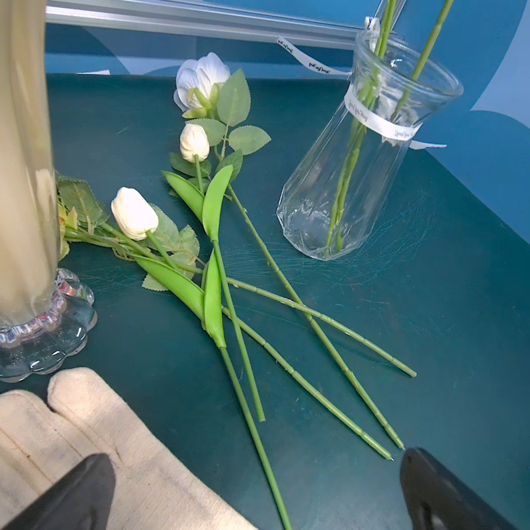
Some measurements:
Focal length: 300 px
[request] If I tell someone to run a cable straight from the camera to one object, which needs less cable, the green leaf at (233, 105) or the thin green tulip stem at (312, 391)?
[reply] the thin green tulip stem
[request] Does the thin green tulip stem at (312, 391) fail to be nearer the camera than the green leaf at (233, 105)?
[reply] no
